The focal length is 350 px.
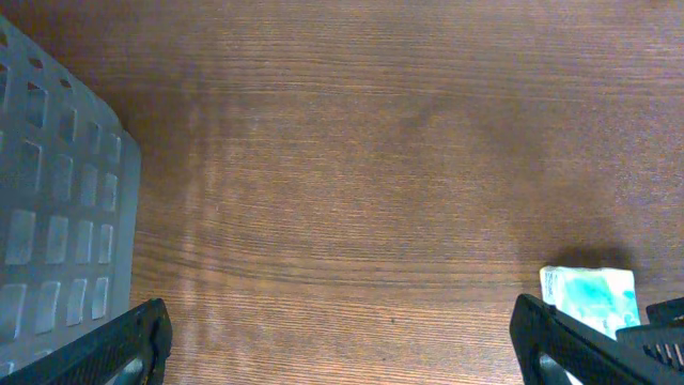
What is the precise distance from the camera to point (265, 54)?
12.73 inches

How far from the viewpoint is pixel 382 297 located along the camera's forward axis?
0.272m

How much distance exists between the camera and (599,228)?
0.272 meters

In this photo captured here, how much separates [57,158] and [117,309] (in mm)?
126

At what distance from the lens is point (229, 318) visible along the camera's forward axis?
27.6 centimetres

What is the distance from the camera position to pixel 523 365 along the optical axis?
8.8 cm

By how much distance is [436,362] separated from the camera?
0.260 metres

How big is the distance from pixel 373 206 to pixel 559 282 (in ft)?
0.479

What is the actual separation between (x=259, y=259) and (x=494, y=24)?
0.970 ft

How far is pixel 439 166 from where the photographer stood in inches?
11.44

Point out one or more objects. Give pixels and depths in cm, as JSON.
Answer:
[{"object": "packet", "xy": [588, 294], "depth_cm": 23.6}]

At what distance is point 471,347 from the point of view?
10.25 inches

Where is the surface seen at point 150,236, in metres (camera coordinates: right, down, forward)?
(-0.165, 0.037, 0.294)

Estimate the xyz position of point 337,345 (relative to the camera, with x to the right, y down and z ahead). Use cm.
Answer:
(-0.5, 11.7, 26.7)

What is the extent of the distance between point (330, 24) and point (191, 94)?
0.145 meters

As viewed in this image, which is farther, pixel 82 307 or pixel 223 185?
pixel 223 185

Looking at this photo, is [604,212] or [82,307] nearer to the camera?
[82,307]
